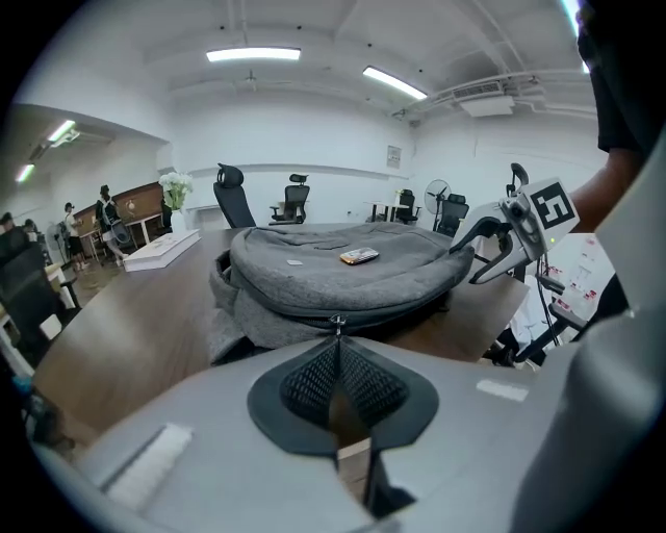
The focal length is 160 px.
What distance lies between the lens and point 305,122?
8.303ft

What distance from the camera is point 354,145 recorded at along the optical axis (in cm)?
309.7

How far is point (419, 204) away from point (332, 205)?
91.87 inches

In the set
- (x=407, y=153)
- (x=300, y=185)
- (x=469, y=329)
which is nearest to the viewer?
(x=469, y=329)

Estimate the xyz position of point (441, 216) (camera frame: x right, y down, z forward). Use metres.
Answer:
(2.160, -0.942, 2.805)

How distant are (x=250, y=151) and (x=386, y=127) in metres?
3.227

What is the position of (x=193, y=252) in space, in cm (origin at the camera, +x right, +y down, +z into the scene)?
(-44.3, -2.9, 38.6)

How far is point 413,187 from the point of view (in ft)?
12.678

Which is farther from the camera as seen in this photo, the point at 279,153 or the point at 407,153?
the point at 407,153

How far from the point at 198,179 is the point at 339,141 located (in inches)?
120.12

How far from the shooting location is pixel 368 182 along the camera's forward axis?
3.683 metres

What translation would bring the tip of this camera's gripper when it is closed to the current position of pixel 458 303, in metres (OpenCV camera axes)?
(0.211, 0.022, 0.126)

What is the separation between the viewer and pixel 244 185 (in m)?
2.718

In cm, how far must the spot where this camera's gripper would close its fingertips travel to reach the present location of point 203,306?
23.8

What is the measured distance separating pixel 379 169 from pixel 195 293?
4.339m

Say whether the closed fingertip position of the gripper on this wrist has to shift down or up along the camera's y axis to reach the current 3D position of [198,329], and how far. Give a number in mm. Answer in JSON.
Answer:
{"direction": "down", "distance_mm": 39}

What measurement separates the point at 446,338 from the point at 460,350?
0.077ft

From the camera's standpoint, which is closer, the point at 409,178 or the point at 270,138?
the point at 270,138

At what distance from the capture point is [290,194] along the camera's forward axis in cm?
238.3

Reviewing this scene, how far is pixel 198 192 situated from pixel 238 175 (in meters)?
2.532

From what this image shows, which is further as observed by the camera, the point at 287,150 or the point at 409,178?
the point at 409,178

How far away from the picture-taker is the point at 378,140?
3201 mm

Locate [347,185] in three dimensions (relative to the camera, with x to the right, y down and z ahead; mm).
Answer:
(254, -1816, 3525)

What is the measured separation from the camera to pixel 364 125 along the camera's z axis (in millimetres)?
2936

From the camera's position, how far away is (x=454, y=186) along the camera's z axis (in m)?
2.780

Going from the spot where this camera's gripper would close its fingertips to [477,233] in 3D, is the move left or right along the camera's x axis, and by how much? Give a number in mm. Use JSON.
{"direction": "right", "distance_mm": 222}

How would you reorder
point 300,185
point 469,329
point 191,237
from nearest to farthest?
point 469,329, point 191,237, point 300,185
